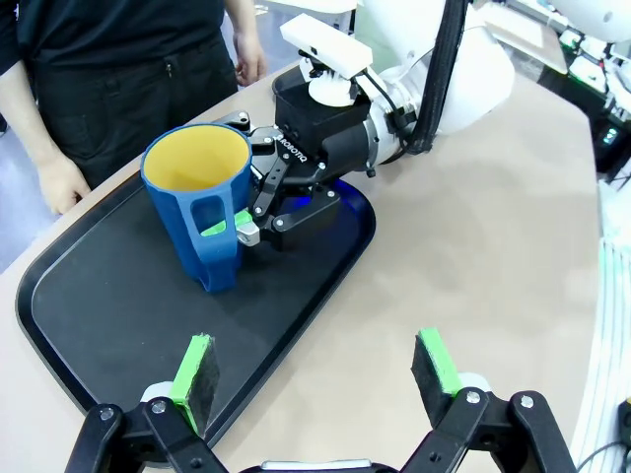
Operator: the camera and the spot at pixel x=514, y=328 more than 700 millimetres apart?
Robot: no
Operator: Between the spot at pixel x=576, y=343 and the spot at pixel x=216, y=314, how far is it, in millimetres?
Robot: That's roughly 384 millimetres.
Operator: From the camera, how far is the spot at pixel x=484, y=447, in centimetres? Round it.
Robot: About 9 centimetres.
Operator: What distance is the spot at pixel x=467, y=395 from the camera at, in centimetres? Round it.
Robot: 9 centimetres, roughly.
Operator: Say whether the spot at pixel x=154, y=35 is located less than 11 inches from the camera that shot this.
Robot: no
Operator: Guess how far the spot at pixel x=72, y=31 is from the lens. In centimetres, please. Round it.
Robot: The depth is 33 centimetres.
